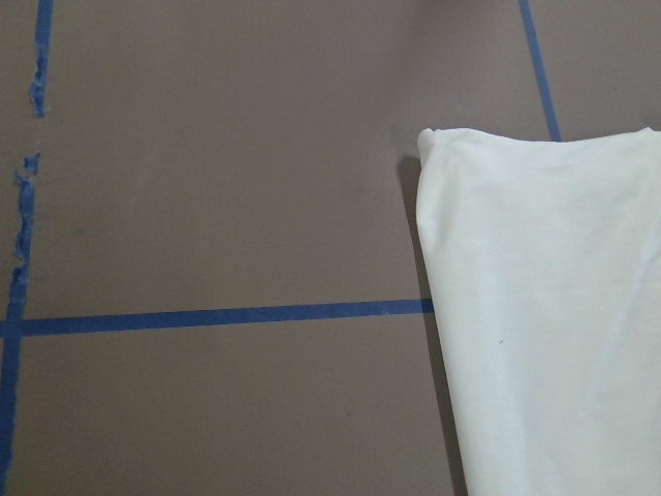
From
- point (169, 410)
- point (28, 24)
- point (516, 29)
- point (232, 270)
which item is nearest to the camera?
point (169, 410)

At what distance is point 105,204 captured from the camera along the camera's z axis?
12.55 inches

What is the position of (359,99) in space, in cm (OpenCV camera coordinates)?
(2.3, -11.9, 37.8)

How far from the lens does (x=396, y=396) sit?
1.034 feet

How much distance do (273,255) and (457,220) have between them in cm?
13.9

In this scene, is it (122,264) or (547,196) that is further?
(547,196)

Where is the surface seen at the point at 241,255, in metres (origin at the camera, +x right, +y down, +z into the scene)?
(-0.061, 0.003, 0.325)

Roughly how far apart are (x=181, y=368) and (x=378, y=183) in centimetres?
18.8

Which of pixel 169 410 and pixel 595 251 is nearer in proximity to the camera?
pixel 169 410

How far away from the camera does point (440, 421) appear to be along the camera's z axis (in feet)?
1.037

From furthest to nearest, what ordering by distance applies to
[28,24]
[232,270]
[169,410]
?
1. [28,24]
2. [232,270]
3. [169,410]

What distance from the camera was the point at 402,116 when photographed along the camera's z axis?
38.1 centimetres

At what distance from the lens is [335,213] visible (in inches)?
13.61

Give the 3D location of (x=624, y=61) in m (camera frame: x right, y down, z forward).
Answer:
(0.269, -0.174, 0.439)

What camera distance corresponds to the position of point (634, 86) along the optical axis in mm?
433

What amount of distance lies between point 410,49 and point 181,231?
9.50 inches

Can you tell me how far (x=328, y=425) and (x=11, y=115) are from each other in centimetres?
29.6

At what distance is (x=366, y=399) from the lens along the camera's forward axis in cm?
31.1

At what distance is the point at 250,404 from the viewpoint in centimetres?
29.8

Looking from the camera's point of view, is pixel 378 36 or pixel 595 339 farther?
pixel 378 36

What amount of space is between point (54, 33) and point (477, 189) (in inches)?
13.12

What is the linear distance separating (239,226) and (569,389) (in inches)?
10.10

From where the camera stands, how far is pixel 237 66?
0.367m
